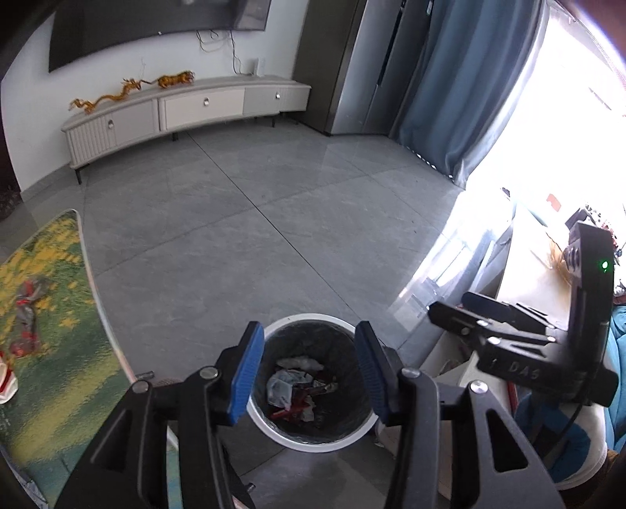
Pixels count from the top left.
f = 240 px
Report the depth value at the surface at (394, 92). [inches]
66.9 in
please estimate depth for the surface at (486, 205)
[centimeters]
174.5 cm
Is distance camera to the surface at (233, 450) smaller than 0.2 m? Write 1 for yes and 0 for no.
0
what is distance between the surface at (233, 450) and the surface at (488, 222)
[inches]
83.0 in
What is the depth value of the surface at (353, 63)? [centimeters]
125.6 cm
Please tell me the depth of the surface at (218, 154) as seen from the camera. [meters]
1.275 m
